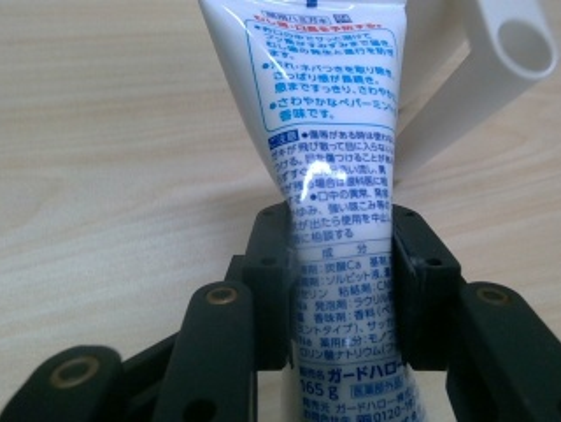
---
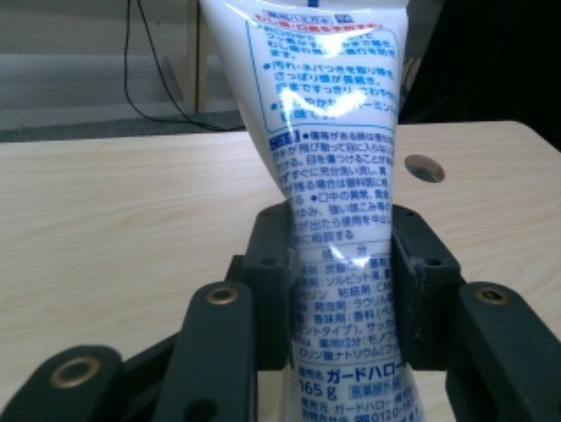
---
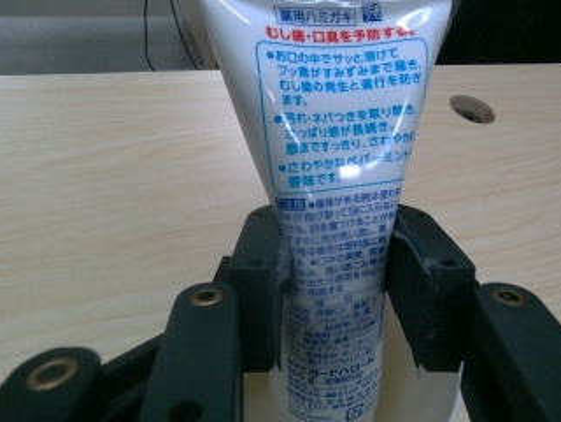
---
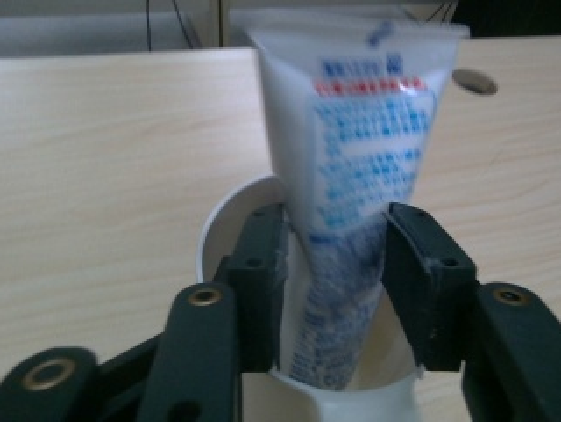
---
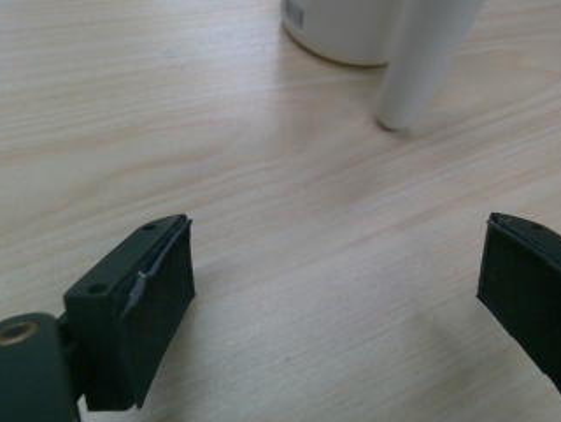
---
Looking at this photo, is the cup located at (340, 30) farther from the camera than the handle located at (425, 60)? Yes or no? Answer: Yes.
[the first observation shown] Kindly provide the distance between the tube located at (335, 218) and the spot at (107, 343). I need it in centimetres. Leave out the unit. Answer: 12.7
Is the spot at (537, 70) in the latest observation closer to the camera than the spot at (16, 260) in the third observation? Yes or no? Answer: Yes.
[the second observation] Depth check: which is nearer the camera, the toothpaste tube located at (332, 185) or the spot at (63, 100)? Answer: toothpaste tube located at (332, 185)
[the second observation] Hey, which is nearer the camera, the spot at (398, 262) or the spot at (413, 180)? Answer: spot at (398, 262)
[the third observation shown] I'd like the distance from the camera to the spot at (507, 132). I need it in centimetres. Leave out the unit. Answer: 36.3
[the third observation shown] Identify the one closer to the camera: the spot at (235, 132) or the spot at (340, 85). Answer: spot at (340, 85)
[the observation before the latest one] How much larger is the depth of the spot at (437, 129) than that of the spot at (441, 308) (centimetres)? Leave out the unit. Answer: 24.4
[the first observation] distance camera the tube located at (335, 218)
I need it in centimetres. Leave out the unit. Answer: 8.5
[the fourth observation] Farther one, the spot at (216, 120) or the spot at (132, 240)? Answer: spot at (216, 120)
